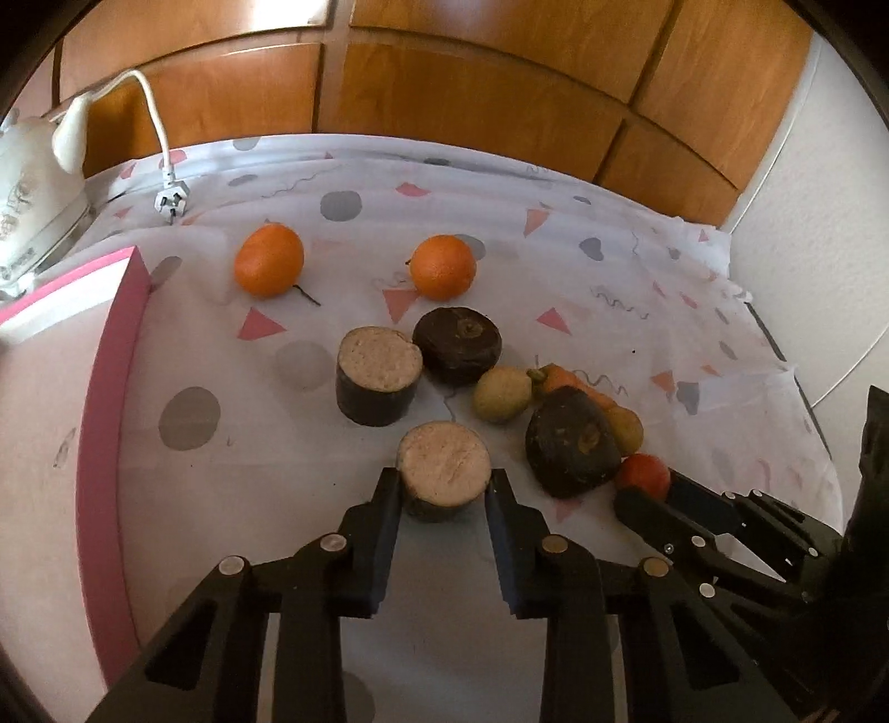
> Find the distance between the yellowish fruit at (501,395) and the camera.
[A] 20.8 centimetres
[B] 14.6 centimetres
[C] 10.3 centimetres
B
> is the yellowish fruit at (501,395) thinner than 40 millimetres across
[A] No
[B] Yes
B
